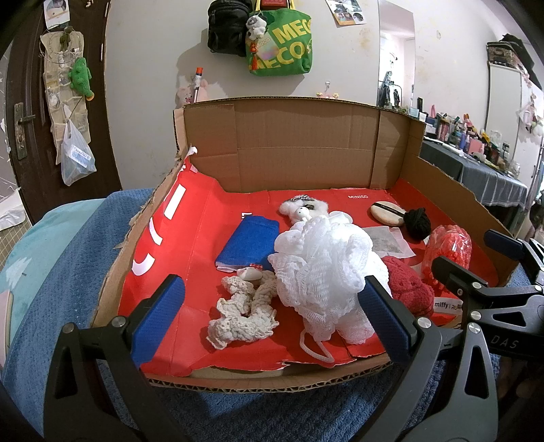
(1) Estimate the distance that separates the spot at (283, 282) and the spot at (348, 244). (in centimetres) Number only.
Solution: 3.9
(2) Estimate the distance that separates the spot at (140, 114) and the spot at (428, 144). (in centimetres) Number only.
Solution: 162.5
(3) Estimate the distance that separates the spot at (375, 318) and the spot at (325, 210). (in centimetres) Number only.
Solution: 18.0
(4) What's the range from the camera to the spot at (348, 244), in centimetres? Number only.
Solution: 10.1
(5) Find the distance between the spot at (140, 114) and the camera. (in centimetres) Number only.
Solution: 101.3
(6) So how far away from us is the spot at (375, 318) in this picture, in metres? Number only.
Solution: 0.080
